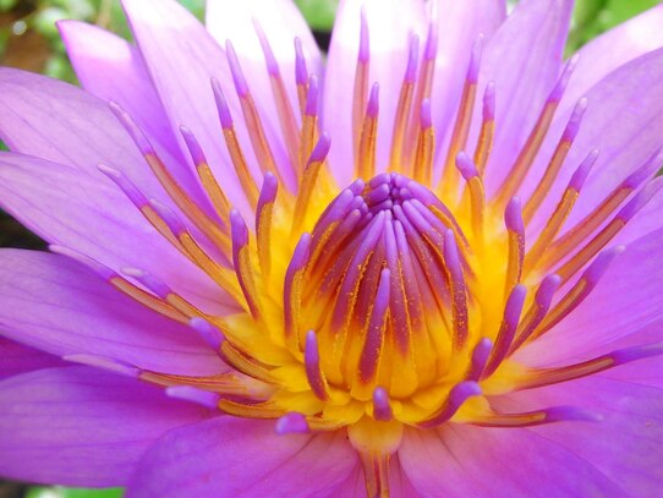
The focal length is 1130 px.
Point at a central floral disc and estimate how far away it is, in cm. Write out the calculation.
Position in the image: (385, 289)
Opposite edges: (385, 389), (388, 174)
Span in the image = √((388 − 385)² + (389 − 174)²) = 215 px
Physical span ≈ 2.9 cm
Distance from the camera = focal length × physical span ÷ span in the image = 1130 × 2.9 ÷ 215 = 15.2 cm
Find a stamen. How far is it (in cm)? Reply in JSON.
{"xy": [591, 365], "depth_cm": 14.1}
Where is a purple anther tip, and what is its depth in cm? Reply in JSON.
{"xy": [363, 37], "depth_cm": 17.0}
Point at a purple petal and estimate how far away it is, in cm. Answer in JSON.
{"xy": [228, 482], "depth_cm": 13.3}
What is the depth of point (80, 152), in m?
0.163
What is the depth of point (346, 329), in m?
0.152
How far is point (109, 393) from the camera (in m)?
0.144
